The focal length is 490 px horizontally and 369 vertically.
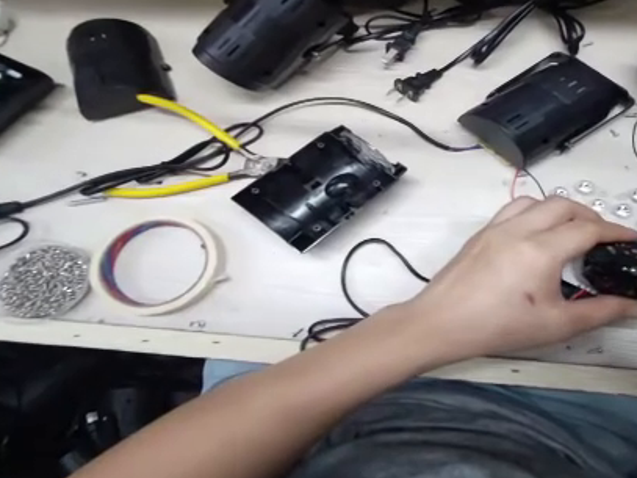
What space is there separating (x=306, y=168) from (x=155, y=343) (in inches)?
7.54

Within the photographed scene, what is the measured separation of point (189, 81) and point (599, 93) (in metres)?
0.349

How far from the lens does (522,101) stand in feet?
1.043

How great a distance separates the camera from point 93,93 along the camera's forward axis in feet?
1.314

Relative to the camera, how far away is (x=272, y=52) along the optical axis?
1.134 feet

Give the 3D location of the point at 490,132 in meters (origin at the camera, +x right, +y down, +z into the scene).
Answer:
(0.129, -0.105, 0.339)

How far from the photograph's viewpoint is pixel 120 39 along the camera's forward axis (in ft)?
1.366

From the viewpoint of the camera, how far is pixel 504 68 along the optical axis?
37.5 cm

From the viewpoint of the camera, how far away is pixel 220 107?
418 mm

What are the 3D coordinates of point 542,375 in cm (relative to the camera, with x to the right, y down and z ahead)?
(15.0, 11.8, 32.5)

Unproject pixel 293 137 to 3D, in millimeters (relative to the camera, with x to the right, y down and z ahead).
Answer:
(-19, -111, 398)

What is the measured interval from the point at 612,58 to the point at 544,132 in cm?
13.2

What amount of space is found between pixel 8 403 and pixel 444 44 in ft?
2.610

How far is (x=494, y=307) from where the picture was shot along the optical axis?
0.244 metres

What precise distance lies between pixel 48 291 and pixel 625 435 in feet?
1.583

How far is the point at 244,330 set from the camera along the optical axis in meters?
0.380

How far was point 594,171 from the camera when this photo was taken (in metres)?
0.344
